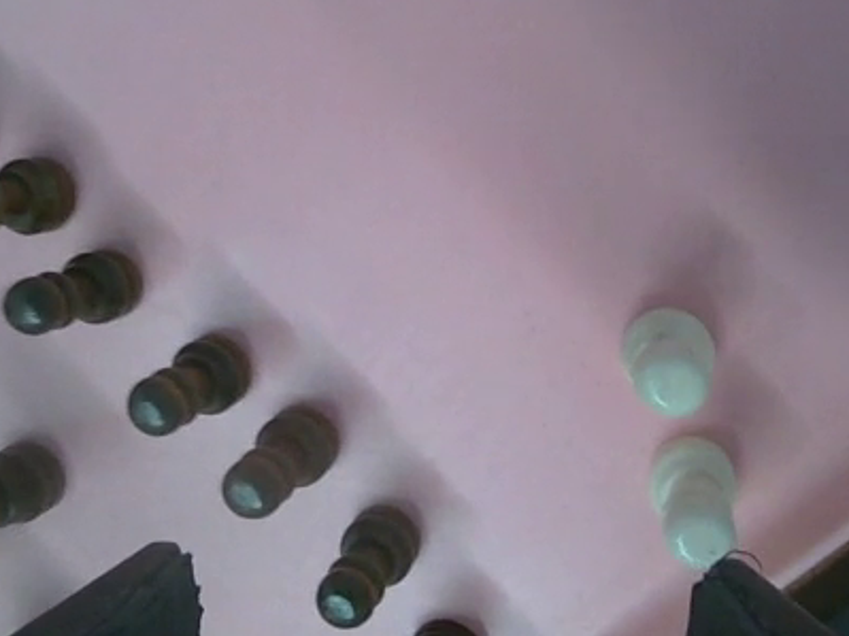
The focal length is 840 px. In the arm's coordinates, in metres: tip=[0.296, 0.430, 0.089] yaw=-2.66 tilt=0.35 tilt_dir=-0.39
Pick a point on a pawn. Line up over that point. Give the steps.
Pawn: at (30, 196)
Spot straight below the gripper: (534, 416)
Gap right in the picture ≈ -0.099 m
Gap up in the picture ≈ 0.042 m
Picture right, in the arm's axes = (cos(yaw), sin(yaw)) = (cos(-2.66), sin(-2.66)) = (-0.886, -0.463)
Picture up, in the arm's axes = (-sin(yaw), cos(yaw)) = (0.463, -0.886)
Move = gap right * picture right + gap up * picture up = -0.099 * (-0.886, -0.463) + 0.042 * (0.463, -0.886) = (0.107, 0.009) m
New position = tip + move = (0.296, 0.430) + (0.107, 0.009) = (0.403, 0.439) m
Distance to move = sqrt(0.107^2 + 0.009^2) = 0.107 m
Already lined up (within 0.02 m)? 0.107 >= 0.02, so no
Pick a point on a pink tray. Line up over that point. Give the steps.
Pink tray: at (428, 86)
Spot straight below the gripper: (534, 416)
Gap right in the picture ≈ -0.020 m
Gap up in the picture ≈ 0.063 m
Picture right, in the arm's axes = (cos(yaw), sin(yaw)) = (cos(-2.66), sin(-2.66)) = (-0.886, -0.463)
Picture up, in the arm's axes = (-sin(yaw), cos(yaw)) = (0.463, -0.886)
Move = gap right * picture right + gap up * picture up = -0.020 * (-0.886, -0.463) + 0.063 * (0.463, -0.886) = (0.047, -0.047) m
New position = tip + move = (0.296, 0.430) + (0.047, -0.047) = (0.343, 0.383) m
Distance to move = sqrt(0.047^2 + (-0.047)^2) = 0.066 m
Already lined up (within 0.02 m)? 0.066 >= 0.02, so no
